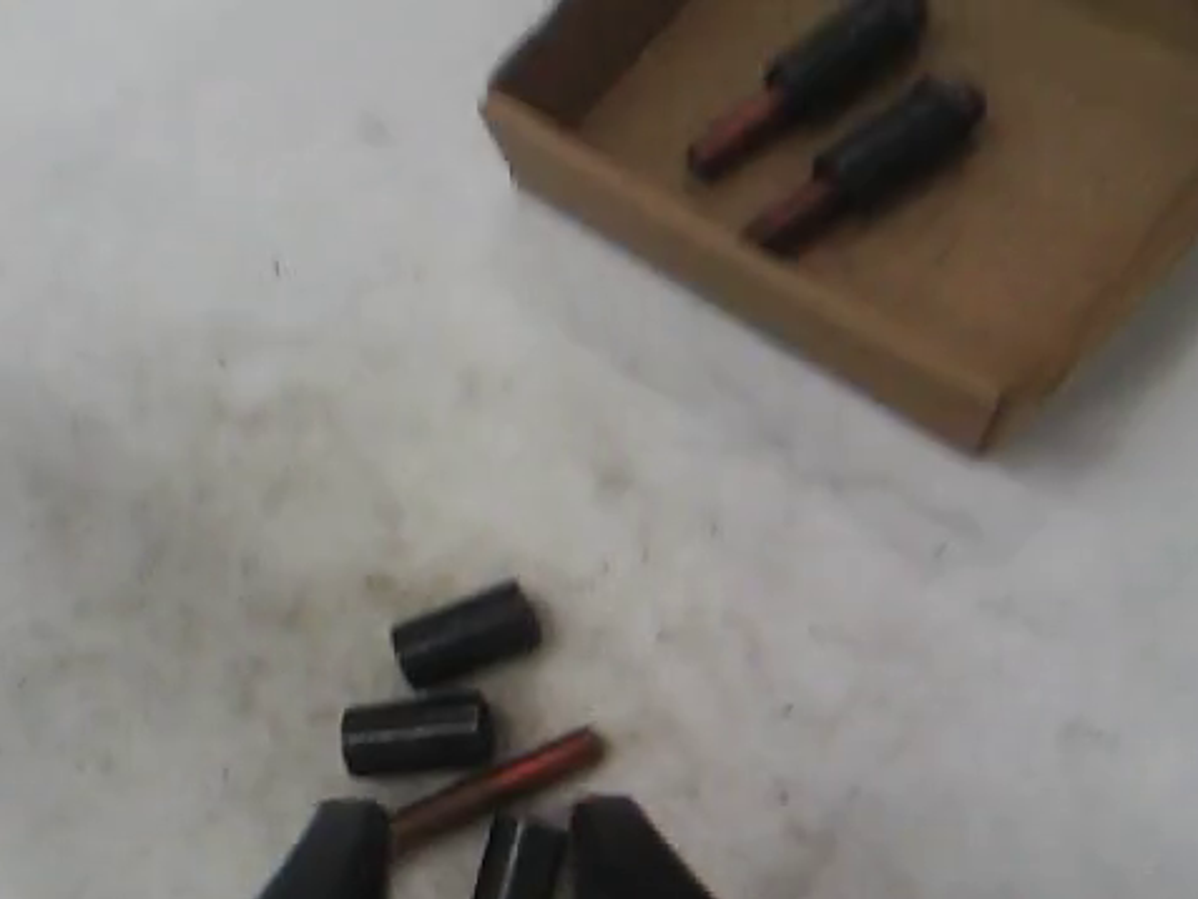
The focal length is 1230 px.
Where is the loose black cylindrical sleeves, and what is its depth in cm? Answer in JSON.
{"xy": [418, 734], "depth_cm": 28.8}
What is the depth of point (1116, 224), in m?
0.31
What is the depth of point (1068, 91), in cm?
32.6
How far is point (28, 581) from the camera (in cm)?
34.0
